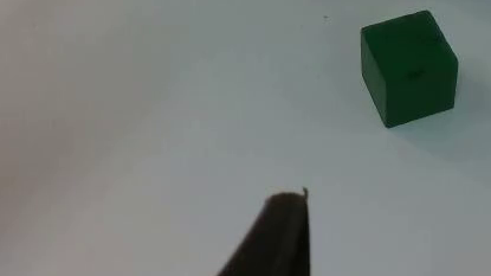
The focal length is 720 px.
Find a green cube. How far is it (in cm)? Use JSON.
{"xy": [408, 69], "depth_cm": 43.9}
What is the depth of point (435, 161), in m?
0.453
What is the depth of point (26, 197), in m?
0.449
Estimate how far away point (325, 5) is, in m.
0.547
